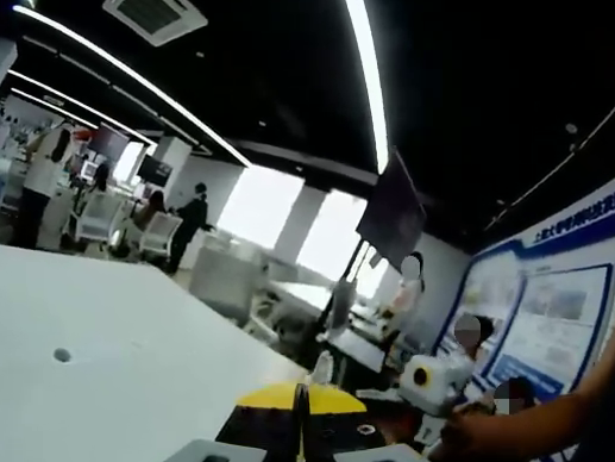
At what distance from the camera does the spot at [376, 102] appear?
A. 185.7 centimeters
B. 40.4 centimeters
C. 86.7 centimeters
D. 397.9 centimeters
A
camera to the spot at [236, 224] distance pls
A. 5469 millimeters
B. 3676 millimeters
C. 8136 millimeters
A
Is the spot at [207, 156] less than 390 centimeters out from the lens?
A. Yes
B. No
B
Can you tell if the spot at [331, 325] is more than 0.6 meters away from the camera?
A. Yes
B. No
A
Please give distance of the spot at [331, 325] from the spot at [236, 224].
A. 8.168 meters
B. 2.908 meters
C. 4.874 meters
C
